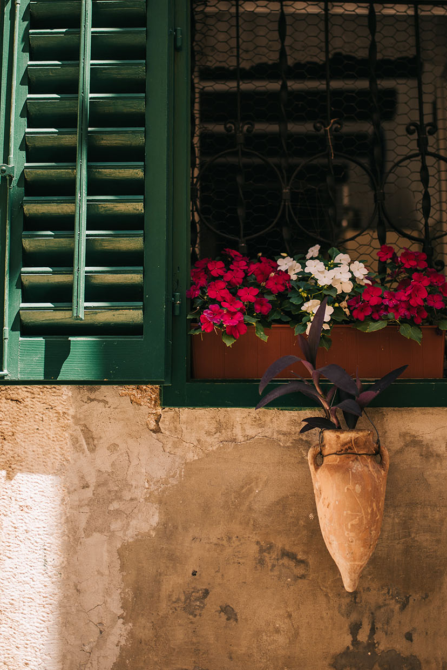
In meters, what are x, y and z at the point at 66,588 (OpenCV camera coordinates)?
(-0.54, 0.87, 2.20)

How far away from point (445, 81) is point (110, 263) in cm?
208

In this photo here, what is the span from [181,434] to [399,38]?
2456mm

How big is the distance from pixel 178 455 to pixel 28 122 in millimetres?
1293

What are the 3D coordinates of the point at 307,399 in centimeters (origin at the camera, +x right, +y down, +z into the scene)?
(30, 23, 222)

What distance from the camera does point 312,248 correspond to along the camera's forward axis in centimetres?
238

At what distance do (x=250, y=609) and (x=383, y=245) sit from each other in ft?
4.66

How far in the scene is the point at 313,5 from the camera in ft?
9.22

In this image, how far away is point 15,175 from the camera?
2150 millimetres

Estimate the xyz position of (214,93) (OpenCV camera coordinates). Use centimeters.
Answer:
(-4, -112, 285)

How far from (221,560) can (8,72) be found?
189 cm

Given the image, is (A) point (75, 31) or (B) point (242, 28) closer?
(A) point (75, 31)

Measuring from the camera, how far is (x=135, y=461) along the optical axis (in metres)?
2.26

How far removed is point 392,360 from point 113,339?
1.00 metres

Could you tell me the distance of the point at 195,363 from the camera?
2.31 metres

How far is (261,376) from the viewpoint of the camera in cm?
228

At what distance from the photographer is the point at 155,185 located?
2152 millimetres

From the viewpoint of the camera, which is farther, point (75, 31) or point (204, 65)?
point (204, 65)

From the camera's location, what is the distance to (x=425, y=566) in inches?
88.3

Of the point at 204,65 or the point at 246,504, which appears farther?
the point at 204,65

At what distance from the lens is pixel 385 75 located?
339 centimetres
